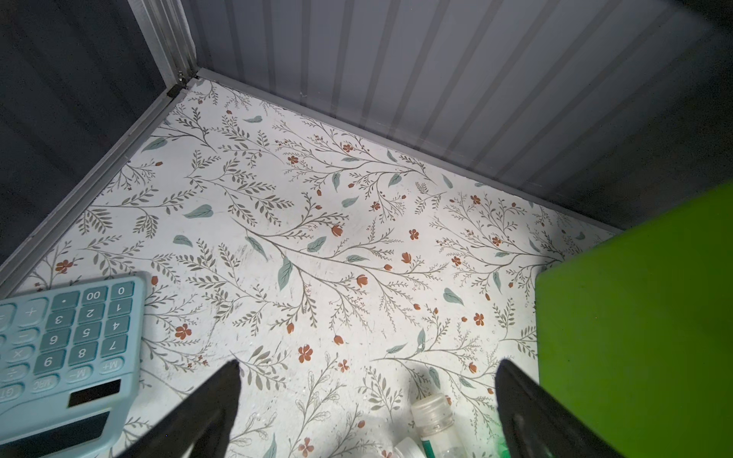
Q1. Compute the depth of the point at [315, 347] in camera coordinates. (Unit: cm)
A1. roughly 29.3 cm

Q2. Looking at this photo, would you say the blue calculator near [67, 348] is nearer to the camera than the point at [214, 125]? (Y/N)
A2. Y

Q3. From the point at [315, 347], how far is the blue calculator near [67, 348] (cm)?
A3. roughly 21.7 cm

Q4. What is the true 3D distance from the point at [357, 52] to the point at [319, 37] (cm)?
A4. roughly 5.8 cm

Q5. what depth is the point at [643, 226] at
(Unit: cm)
A5. roughly 28.3 cm

Q6. Can you tell me whether the point at [319, 37] or the point at [151, 348] is closer to the camera?
A6. the point at [151, 348]

Q7. How long would a straight line from the point at [643, 226] to the point at [151, 348] be (cm)?
A7. roughly 53.2 cm

Q8. What depth does the camera see the point at [183, 163] at (cm)?
A8. roughly 34.7 cm

